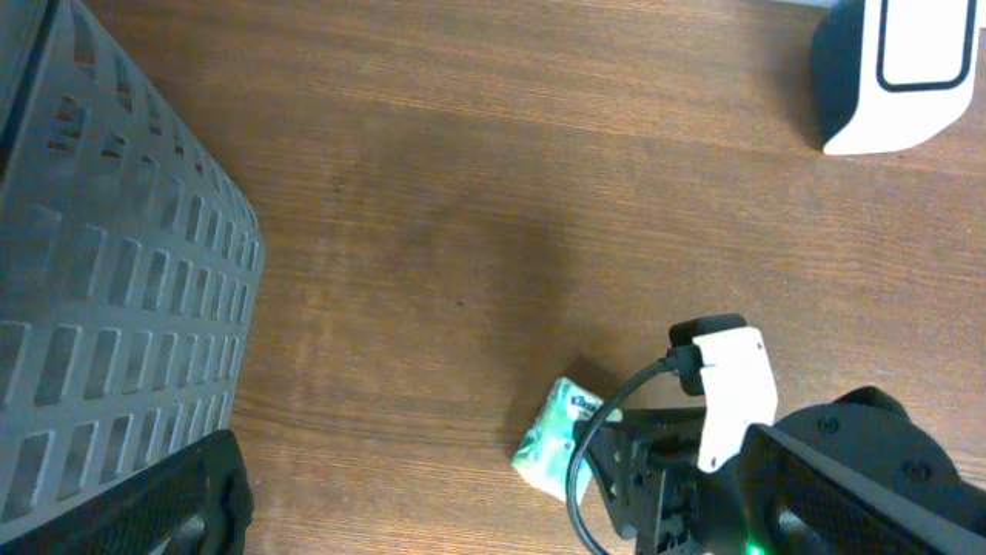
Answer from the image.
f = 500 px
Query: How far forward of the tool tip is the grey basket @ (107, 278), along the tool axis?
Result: About 10.8 centimeters along the axis.
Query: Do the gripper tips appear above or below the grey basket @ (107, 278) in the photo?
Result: In the photo, the gripper tips are below the grey basket @ (107, 278).
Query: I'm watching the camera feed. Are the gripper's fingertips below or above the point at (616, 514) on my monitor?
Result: The gripper's fingertips appear above the point at (616, 514) in the 2D image.
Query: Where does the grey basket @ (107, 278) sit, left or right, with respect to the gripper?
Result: Left, I think.
